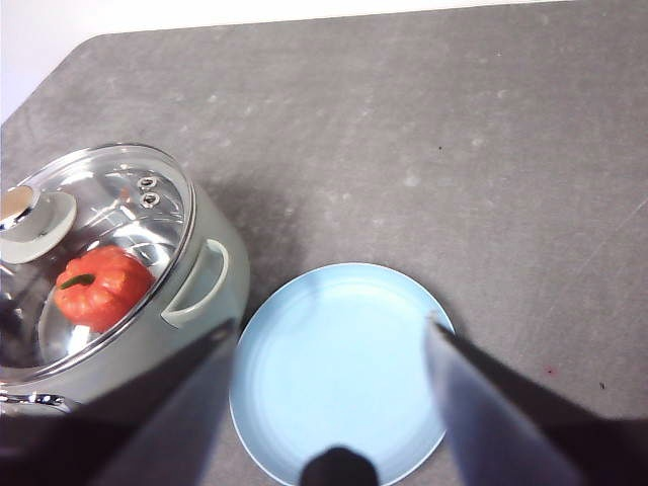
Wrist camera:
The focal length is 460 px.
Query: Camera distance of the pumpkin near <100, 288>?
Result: 393 mm.
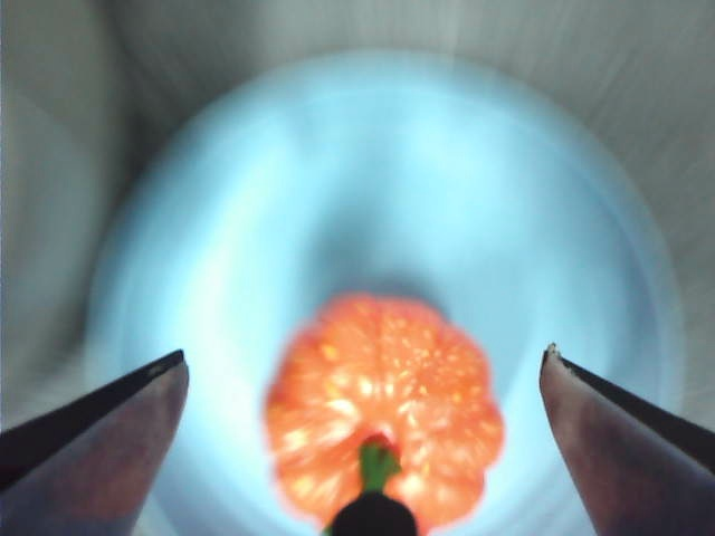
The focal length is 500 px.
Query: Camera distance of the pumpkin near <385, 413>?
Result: 146 mm.
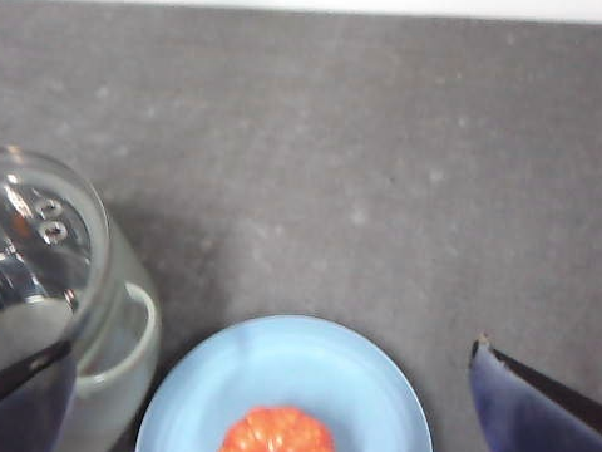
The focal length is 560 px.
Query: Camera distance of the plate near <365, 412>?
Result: 406 mm.
